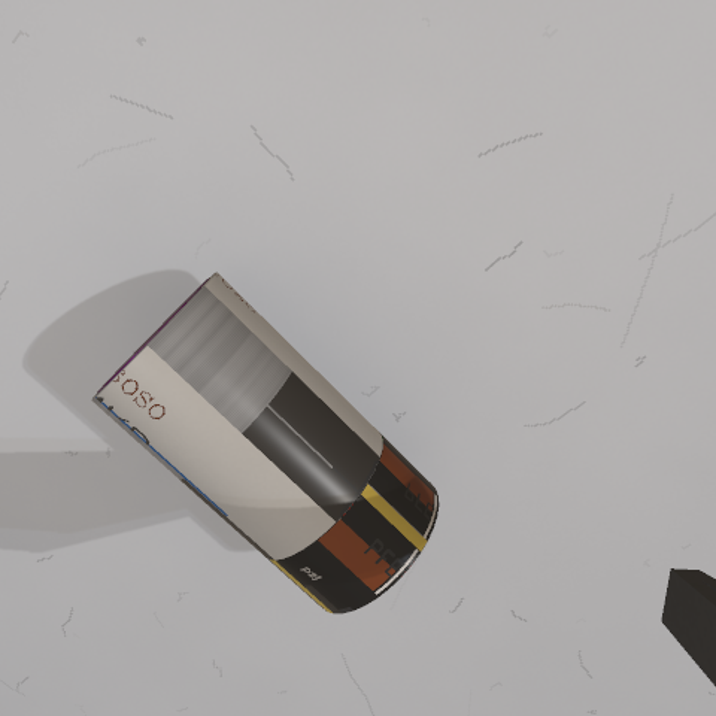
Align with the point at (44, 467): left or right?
left

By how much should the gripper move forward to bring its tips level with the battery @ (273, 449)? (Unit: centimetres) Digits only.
2.8

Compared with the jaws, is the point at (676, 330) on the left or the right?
right

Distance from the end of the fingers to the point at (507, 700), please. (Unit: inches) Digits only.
4.4

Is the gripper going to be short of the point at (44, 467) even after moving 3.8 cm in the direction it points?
Yes

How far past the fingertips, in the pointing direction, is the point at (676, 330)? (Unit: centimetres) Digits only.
4.8

